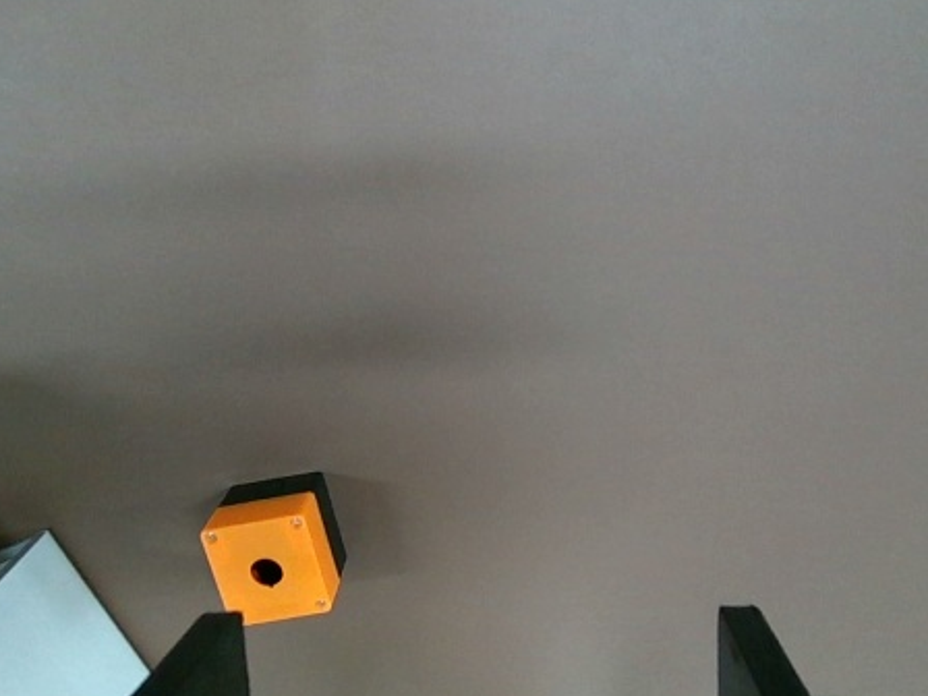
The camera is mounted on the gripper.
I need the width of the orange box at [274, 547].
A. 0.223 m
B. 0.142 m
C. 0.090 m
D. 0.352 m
C
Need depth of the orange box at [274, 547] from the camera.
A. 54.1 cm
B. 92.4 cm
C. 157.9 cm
A
